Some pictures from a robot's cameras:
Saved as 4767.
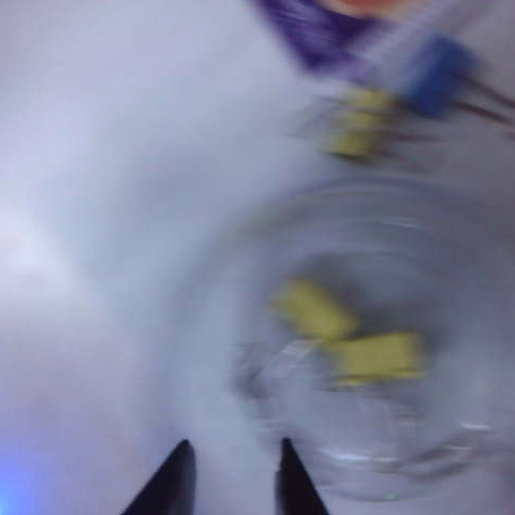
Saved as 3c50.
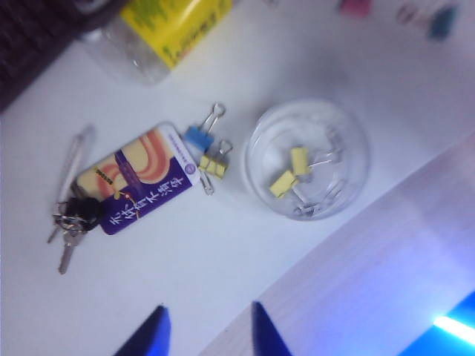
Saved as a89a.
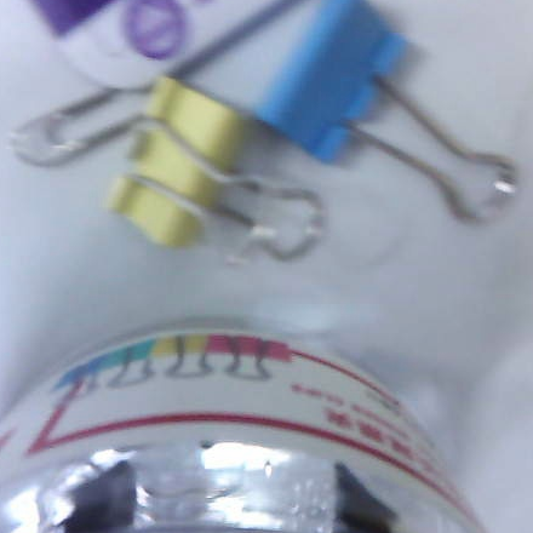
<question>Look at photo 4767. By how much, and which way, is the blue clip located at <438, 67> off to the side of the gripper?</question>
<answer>Approximately 62 mm to the right.</answer>
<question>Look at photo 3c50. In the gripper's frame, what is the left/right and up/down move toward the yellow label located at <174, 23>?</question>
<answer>I'd say 52 mm to the left and 56 mm up.</answer>
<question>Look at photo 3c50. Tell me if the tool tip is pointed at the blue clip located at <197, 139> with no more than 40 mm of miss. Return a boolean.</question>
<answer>false</answer>
